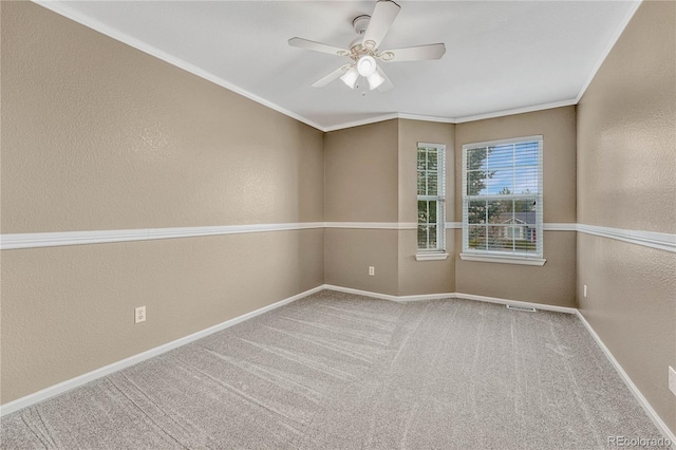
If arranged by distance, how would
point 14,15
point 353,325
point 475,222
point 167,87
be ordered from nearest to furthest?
point 14,15 < point 167,87 < point 353,325 < point 475,222

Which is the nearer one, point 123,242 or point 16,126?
point 16,126

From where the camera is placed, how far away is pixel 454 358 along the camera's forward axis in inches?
90.7

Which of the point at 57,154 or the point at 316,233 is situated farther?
the point at 316,233

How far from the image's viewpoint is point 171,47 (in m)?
2.29

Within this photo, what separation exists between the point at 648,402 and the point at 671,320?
58cm

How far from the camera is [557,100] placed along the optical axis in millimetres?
3318

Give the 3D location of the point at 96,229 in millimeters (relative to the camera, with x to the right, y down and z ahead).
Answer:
(-1673, 33, 2012)

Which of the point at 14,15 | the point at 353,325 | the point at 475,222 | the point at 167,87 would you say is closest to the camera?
the point at 14,15

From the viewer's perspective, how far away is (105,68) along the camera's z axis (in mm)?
2037

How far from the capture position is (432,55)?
74.9 inches

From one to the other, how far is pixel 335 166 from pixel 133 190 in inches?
106

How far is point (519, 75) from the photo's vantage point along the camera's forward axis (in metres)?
2.72

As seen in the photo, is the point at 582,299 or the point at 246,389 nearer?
the point at 246,389

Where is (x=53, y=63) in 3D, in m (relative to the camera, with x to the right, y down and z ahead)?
(-1.77, -1.00, 1.80)

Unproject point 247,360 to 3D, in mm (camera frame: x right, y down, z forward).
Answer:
(-706, 1060, 2268)

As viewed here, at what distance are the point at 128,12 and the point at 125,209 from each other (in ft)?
4.34

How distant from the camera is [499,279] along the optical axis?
371cm

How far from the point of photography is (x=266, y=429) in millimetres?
1553

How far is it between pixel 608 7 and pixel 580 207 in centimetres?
198

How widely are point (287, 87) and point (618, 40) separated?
2672mm

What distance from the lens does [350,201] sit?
13.9 feet

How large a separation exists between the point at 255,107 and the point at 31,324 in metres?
2.59
